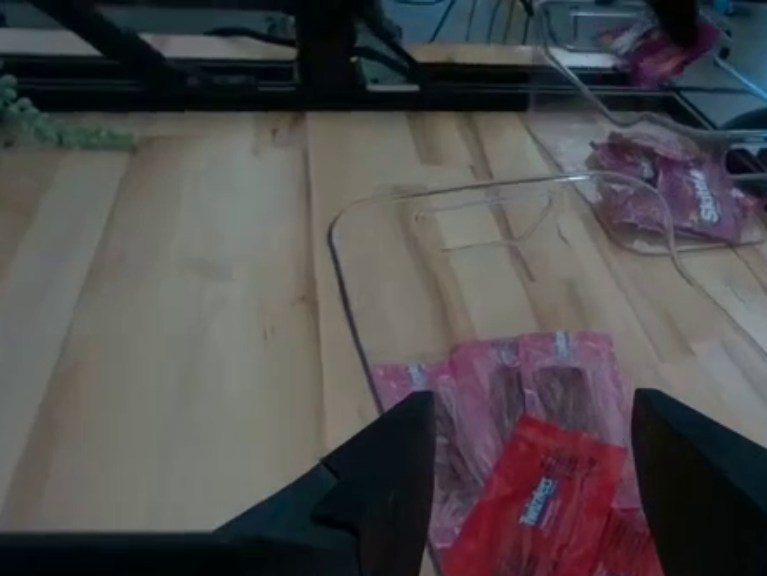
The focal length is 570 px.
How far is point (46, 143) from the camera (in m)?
0.445
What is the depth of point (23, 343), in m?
0.306
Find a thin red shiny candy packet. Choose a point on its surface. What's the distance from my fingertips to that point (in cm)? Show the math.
Where the fingertips would meet: at (522, 414), depth ≈ 10.9 cm
Thin red shiny candy packet: at (519, 559), depth ≈ 23.4 cm
Forward = object depth - fingertip depth = 23.4 - 10.9 = 12.5 cm
Right of the fingertips ≈ 1.1 cm
Down from the fingertips ≈ 8.2 cm
Straight-line distance = √(forward² + right² + down²) = √(12.5² + 1.1² + 8.2²) = 15.0 cm
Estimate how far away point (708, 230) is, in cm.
45.6
